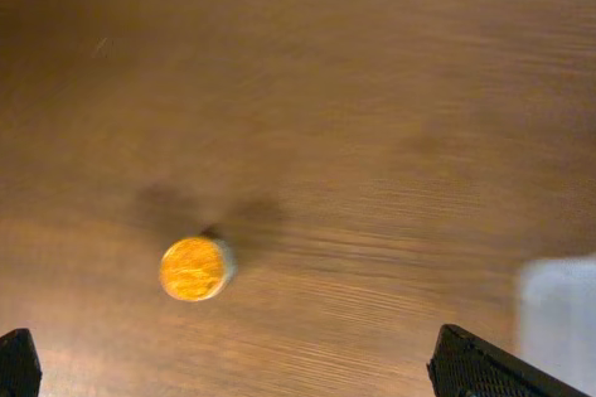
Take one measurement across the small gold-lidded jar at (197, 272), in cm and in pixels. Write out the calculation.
Actual size ≈ 4.1 cm
Endpoints: (197, 236), (197, 300)
Size in pixels = 300 - 236 = 64 px
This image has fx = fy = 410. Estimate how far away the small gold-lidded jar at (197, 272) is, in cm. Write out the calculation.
Distance = focal length · actual size / size in pixels = 410 · 4.1 / 64 = 26.3 cm
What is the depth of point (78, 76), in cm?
33.5
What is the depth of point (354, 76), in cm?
31.2
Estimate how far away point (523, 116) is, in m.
0.296
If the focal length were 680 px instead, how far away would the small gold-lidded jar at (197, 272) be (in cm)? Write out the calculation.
Distance = focal length · actual size / size in pixels = 680 · 4.1 / 64 = 43.6 cm
